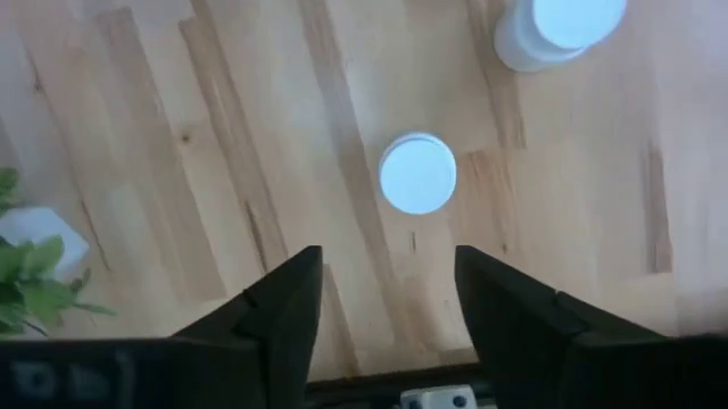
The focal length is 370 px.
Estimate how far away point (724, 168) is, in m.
0.218
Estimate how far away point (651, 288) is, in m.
0.240
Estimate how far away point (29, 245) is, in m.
0.228
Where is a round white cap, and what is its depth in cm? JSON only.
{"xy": [418, 168], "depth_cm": 17.2}
